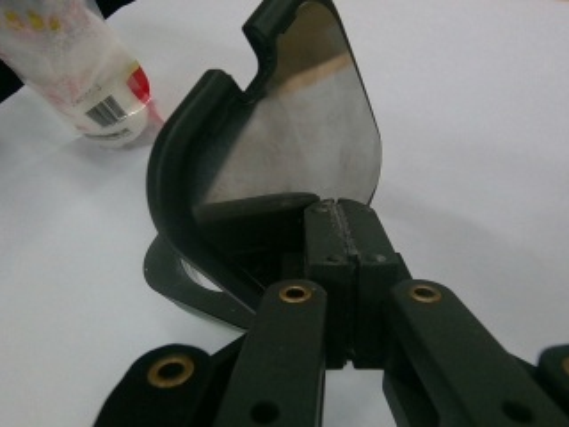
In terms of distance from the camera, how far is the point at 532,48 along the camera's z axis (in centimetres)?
26.3

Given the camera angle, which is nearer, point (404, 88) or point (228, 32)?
point (404, 88)

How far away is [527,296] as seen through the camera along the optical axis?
178mm

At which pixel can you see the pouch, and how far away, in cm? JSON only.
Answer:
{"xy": [79, 61], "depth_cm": 27.7}

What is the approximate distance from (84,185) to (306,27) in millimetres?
313

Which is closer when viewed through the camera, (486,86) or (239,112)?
(239,112)

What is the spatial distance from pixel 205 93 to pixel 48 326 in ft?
0.855

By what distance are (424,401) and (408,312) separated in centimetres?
1.5

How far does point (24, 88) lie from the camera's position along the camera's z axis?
0.490 metres

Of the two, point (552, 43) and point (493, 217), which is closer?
point (493, 217)

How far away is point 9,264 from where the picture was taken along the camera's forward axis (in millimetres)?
321

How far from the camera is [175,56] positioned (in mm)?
424

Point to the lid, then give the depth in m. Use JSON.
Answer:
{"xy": [303, 114], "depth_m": 0.102}

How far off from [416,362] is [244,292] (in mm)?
55

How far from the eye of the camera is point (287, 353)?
0.058 meters

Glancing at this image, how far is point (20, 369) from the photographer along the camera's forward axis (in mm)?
260

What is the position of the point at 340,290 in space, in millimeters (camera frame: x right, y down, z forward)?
(12, 16, 80)

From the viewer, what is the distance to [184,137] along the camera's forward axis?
0.264 feet

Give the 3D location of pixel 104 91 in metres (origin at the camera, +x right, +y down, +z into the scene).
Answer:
(-0.135, -0.091, 0.296)
